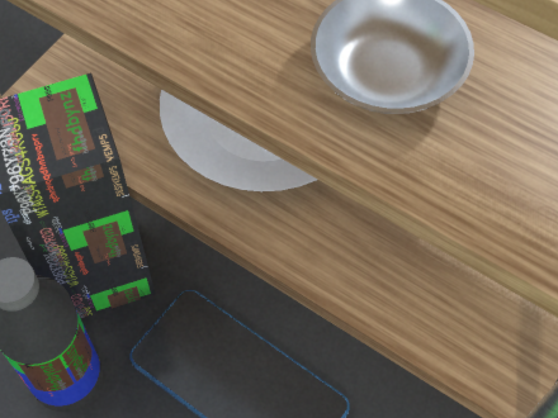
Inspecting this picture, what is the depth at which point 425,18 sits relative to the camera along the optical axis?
22.62 inches

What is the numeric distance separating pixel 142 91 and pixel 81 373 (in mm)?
276

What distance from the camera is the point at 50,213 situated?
0.571 meters

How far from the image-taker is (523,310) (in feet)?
2.306

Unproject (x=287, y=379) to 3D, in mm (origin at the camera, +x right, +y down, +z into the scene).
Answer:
(6, 128, 683)

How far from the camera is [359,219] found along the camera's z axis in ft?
2.429

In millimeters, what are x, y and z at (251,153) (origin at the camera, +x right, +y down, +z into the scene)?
(-23, -46, 766)

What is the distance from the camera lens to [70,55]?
821 mm

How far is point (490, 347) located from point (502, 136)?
0.671 feet

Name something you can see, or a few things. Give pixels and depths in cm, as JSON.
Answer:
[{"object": "bowl", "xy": [392, 48], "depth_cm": 57.5}, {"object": "box", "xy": [66, 191], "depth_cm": 55.7}, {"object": "phone", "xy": [241, 384], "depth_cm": 68.0}, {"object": "bottle", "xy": [42, 336], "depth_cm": 56.4}]

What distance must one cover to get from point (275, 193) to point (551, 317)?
0.772ft

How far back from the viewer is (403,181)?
0.532 meters

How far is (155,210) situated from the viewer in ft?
2.491

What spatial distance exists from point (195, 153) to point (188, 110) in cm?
4.8

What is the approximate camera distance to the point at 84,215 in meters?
0.588
